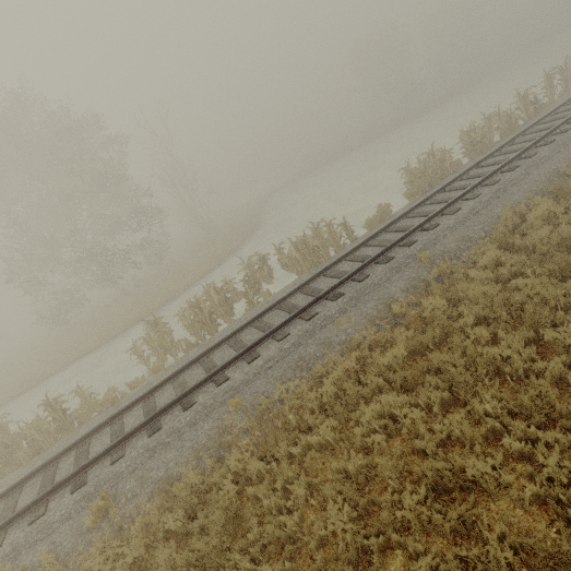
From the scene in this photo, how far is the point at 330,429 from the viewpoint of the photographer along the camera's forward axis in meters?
6.34

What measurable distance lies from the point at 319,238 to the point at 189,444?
9994 millimetres

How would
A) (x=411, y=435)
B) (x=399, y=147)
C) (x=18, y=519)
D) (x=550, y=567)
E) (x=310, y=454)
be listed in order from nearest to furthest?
(x=550, y=567) → (x=411, y=435) → (x=310, y=454) → (x=18, y=519) → (x=399, y=147)

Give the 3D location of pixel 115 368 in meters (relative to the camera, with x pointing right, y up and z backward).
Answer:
(-8.39, -4.10, -16.38)

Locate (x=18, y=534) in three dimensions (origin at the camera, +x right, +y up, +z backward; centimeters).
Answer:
(-579, -539, -686)

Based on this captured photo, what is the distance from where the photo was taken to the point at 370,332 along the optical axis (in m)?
8.40

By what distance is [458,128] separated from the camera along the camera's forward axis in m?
29.5

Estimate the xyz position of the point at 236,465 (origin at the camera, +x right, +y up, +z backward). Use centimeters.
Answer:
(-97, -352, -656)

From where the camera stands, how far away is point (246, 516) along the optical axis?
560 cm

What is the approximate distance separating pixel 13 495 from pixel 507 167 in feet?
59.1

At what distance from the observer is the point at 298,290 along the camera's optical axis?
38.1 feet

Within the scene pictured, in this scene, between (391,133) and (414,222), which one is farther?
(391,133)

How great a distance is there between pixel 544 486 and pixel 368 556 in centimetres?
228

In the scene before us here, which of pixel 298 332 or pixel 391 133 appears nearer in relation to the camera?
pixel 298 332

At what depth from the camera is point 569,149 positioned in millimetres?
12396

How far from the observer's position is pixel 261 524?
5.53 m

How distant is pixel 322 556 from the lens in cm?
456

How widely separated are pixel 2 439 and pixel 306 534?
11.4 metres

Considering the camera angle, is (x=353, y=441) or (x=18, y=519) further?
(x=18, y=519)

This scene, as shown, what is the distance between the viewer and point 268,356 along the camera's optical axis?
889 cm

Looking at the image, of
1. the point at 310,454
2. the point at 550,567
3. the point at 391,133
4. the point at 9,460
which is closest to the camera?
the point at 550,567
